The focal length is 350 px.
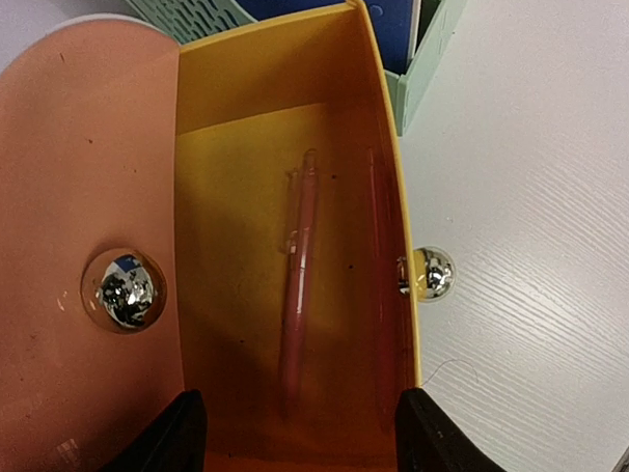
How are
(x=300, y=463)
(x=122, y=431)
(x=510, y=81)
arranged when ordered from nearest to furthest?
(x=122, y=431)
(x=300, y=463)
(x=510, y=81)

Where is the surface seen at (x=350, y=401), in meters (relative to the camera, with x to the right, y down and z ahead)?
(0.019, 0.084, 0.165)

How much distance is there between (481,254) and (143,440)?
262 mm

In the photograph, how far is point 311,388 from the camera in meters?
0.171

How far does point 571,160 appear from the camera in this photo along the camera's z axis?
0.250m

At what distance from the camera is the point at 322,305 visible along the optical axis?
17.4 cm

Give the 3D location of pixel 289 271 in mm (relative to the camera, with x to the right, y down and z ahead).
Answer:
(-13, 18, 181)

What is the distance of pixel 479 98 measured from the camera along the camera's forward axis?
274 millimetres

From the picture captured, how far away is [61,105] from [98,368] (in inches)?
2.81

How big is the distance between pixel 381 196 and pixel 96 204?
127 mm

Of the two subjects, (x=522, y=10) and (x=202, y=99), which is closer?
(x=202, y=99)

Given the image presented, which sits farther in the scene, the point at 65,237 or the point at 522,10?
the point at 522,10

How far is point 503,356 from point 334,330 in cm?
16.9

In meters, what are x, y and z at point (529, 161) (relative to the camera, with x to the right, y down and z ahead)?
(0.184, -0.062, 0.259)

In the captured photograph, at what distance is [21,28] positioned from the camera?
0.238m

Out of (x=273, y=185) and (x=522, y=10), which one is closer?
(x=273, y=185)

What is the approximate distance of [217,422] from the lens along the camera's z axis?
0.594 feet

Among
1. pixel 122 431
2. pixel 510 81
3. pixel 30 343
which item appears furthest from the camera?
pixel 510 81

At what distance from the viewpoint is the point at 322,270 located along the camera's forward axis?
17.6 cm

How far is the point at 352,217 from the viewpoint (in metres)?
0.174

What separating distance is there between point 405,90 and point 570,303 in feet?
0.711

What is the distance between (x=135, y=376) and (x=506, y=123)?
1.030 ft

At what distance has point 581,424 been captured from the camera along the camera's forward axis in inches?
8.65
